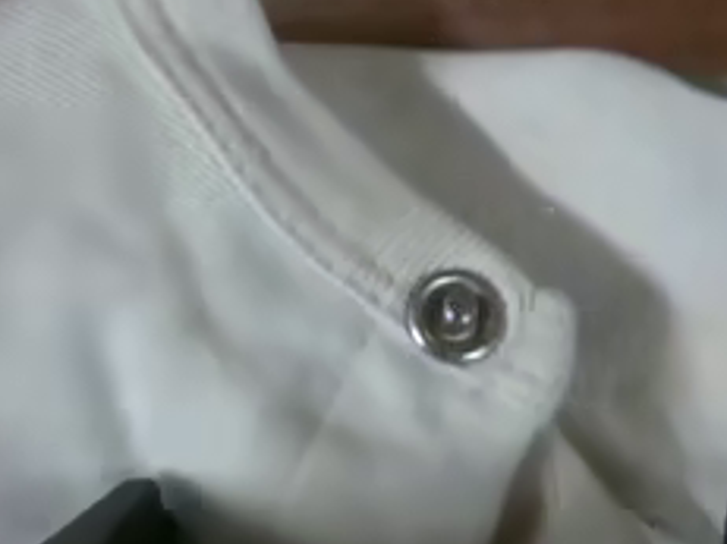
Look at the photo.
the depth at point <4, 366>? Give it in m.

0.124

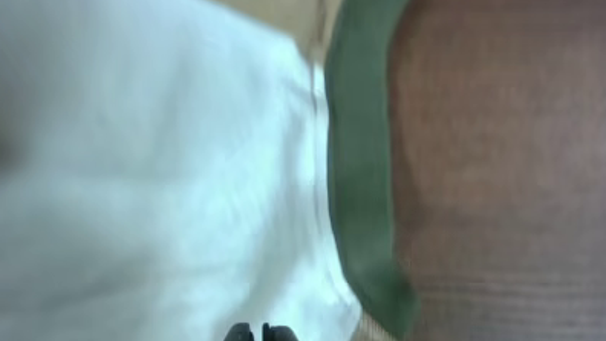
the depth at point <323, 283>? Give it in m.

0.148

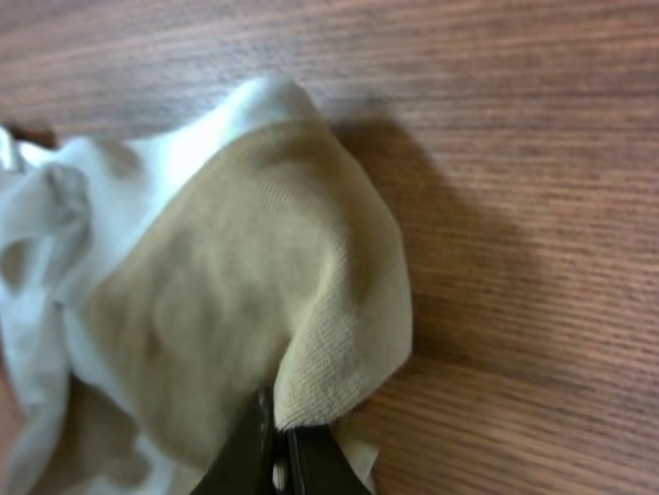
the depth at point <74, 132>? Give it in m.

0.168

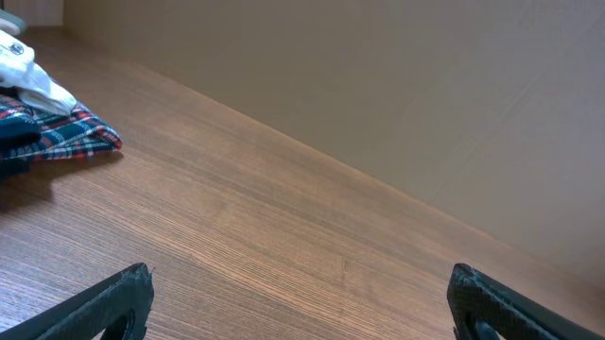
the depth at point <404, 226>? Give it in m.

0.529

